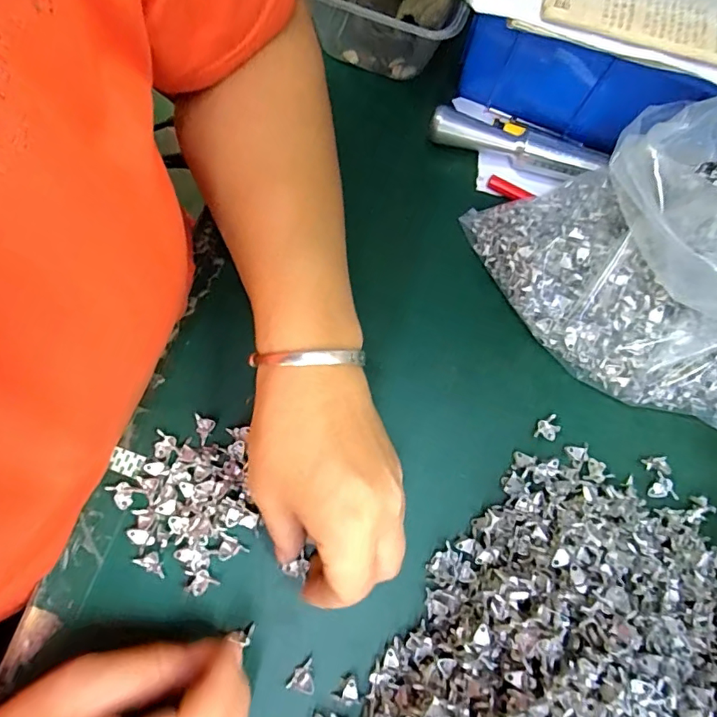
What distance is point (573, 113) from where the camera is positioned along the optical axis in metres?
0.340

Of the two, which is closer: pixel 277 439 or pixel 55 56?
pixel 55 56

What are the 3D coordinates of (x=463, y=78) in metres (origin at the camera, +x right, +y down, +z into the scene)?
(0.072, -0.193, 0.347)

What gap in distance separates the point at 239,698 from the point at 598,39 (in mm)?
355

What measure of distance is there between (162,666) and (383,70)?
373mm

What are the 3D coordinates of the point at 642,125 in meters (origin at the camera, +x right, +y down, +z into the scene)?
(0.149, -0.123, 0.265)

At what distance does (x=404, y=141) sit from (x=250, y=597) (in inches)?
11.84

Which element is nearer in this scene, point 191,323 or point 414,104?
point 191,323

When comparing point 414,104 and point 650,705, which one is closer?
point 650,705

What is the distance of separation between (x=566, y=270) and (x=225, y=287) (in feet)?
0.677

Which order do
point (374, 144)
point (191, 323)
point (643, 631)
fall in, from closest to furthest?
point (643, 631) < point (191, 323) < point (374, 144)

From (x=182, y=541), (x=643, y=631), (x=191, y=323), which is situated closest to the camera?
(x=643, y=631)

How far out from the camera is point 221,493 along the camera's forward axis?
0.889 ft

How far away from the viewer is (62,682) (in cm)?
21.1

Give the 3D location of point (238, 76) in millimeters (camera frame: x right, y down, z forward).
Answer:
(-56, -131, 234)

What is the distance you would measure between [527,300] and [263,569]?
21.8 cm

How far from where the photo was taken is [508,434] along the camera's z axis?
0.985 feet

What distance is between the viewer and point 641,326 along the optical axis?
0.290 meters

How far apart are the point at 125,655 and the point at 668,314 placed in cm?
32.7

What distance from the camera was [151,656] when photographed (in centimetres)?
22.5

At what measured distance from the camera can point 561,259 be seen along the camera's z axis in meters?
0.302

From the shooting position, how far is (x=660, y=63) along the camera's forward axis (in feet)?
0.854

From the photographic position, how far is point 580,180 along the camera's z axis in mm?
320
